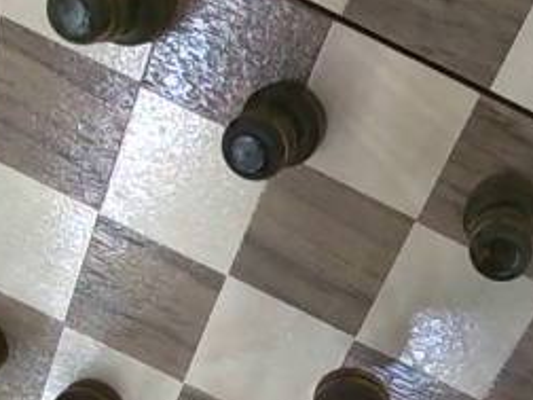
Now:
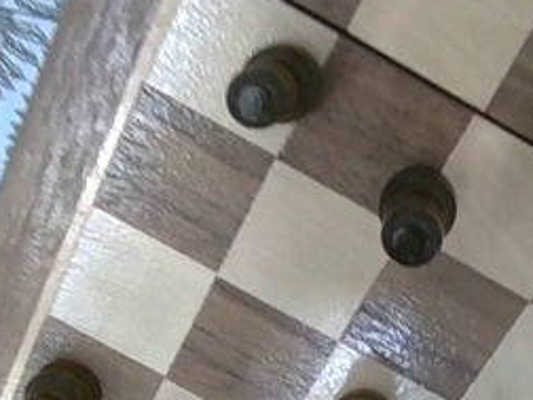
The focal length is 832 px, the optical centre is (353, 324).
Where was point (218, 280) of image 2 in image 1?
[102, 218]
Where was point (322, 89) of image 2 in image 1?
[174, 6]
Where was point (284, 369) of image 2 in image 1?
[178, 307]
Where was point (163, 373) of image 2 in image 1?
[62, 320]
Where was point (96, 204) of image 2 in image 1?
out of view
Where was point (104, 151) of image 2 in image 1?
out of view
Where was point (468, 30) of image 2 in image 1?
out of view
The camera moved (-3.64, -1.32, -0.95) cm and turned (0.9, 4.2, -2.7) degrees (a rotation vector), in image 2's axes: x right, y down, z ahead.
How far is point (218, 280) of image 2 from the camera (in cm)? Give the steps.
Match in image 1: (102, 218)
Lens distortion: small
Without the rotation = (102, 218) rotated by (-0.9, -4.2, 2.7) degrees = (40, 215)
Shift in x = 40 - 218 = -178 px
Pixels from centre = 40 - 353 = -313 px
Depth = (focal length * move right - pixels from centre * move ahead) / shift = (832 * (-3.64) - (-313) * (-0.95)) / (-178) = (-3028.48 - 297.35) / (-178) = -3325.83 / (-178) = 18.7 cm
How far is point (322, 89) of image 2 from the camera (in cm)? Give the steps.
Match in image 1: (174, 6)
Lens distortion: small
Without the rotation = (174, 6) rotated by (-0.9, -4.2, 2.7) degrees = (126, 6)
Shift in x = 126 - 322 = -196 px
Pixels from centre = 126 - 353 = -227 px
Depth = (focal length * move right - pixels from centre * move ahead) / shift = (832 * (-3.64) - (-227) * (-0.95)) / (-196) = (-3028.48 - 215.65) / (-196) = -3244.13 / (-196) = 16.6 cm
